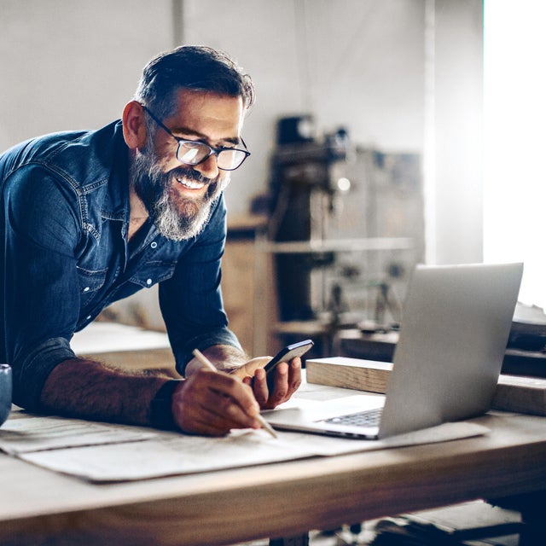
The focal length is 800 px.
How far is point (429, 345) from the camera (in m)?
1.149
